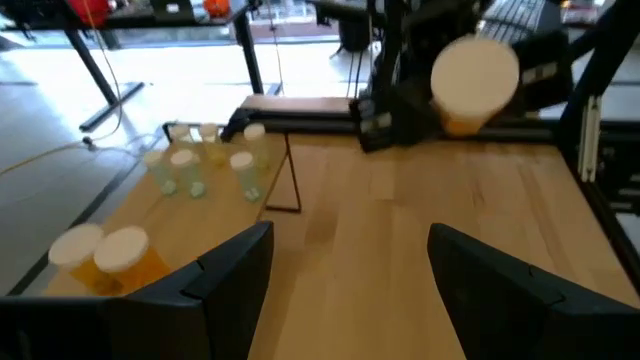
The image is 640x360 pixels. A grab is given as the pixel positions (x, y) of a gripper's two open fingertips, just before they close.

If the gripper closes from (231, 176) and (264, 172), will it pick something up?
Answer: Yes

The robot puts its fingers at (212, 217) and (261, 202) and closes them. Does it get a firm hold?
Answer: No

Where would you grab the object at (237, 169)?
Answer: [[228, 183], [266, 172]]

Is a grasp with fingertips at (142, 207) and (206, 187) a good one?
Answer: No

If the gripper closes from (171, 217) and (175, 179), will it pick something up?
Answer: No

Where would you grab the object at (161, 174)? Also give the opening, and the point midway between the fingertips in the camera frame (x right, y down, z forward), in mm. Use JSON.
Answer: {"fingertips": [[147, 179], [206, 166]], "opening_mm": 74, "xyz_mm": [-187, -14, 414]}

